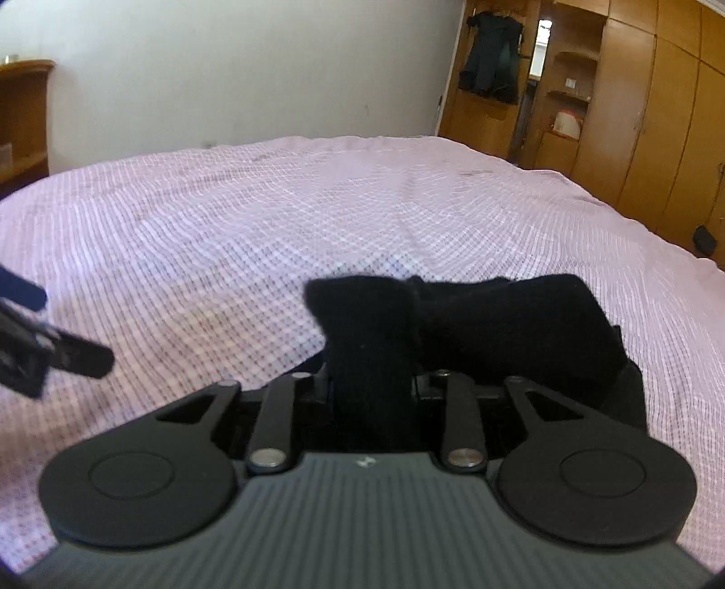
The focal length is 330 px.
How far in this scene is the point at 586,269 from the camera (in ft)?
1.538

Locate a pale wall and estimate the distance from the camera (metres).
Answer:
[226, 68], 1.555 metres

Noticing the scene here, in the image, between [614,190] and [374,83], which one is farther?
[374,83]

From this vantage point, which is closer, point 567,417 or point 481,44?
point 567,417

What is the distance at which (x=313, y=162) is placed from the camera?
67.8cm

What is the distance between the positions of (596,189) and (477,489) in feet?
9.557

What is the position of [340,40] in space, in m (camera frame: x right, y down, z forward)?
(-0.196, -1.787, 2.005)

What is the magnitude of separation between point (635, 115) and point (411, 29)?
205.6 centimetres

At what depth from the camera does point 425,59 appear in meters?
2.779

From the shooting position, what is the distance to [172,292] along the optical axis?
0.833 ft

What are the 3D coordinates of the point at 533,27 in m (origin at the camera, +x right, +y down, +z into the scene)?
(1.576, -2.457, 2.236)

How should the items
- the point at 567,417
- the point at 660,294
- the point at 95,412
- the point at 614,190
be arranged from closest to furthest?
1. the point at 567,417
2. the point at 95,412
3. the point at 660,294
4. the point at 614,190

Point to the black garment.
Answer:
(498, 326)

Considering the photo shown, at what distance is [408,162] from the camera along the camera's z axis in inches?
33.87

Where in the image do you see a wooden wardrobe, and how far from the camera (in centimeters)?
[635, 113], 175.3 centimeters

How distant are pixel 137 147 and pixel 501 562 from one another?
2.022 metres

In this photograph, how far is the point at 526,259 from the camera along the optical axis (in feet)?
1.455

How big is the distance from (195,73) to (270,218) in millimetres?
1715

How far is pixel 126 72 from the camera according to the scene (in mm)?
1132

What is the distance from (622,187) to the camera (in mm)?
2034
